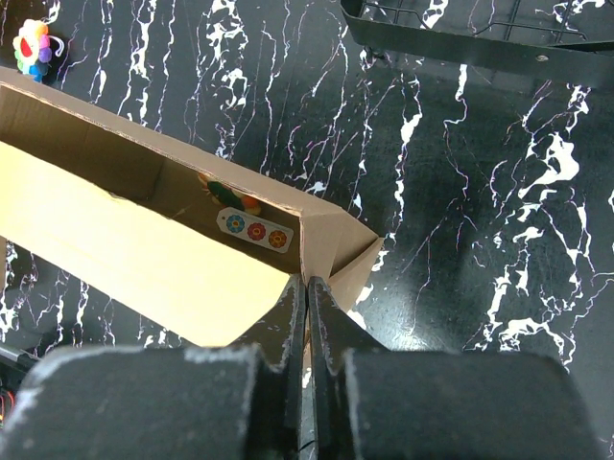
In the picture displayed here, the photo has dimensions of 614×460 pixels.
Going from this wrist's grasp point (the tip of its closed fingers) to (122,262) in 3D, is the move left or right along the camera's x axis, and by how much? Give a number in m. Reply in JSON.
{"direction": "left", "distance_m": 0.103}

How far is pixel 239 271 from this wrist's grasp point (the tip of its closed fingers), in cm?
4.7

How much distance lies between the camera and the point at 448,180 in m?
0.330

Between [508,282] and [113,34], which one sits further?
[113,34]

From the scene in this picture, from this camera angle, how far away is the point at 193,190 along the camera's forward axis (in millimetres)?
361

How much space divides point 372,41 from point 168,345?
374mm

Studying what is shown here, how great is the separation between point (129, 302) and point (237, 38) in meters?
0.308

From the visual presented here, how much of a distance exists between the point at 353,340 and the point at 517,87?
1.047 feet

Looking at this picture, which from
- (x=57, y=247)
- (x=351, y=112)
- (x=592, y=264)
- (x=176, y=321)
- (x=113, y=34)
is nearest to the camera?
(x=176, y=321)

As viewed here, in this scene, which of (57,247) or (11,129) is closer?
(57,247)

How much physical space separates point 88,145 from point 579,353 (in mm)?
420

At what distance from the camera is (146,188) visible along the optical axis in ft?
1.137

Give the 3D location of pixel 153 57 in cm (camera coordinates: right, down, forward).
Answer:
(-18.1, -20.3, 42.7)

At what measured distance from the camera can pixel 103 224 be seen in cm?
20.9

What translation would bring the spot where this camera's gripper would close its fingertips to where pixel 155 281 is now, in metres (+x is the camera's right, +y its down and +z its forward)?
(-0.081, 0.006, 0.051)

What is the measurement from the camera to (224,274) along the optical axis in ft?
0.609

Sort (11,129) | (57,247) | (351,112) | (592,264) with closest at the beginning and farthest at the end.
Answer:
(57,247) < (11,129) < (592,264) < (351,112)

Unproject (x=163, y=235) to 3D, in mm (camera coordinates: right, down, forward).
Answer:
(-77, 1, 196)

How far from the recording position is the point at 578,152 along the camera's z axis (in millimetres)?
300

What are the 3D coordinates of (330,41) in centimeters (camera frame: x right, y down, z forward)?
(1.9, -18.7, 36.3)

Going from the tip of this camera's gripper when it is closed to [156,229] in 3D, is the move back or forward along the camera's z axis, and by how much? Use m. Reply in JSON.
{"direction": "forward", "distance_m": 0.048}

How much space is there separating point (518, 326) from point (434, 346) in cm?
7.1

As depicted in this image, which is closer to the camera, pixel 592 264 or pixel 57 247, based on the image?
pixel 57 247

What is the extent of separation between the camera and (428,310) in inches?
13.20

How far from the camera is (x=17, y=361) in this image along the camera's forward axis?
0.489m

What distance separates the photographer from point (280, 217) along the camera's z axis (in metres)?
0.353

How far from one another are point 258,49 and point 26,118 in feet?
0.739
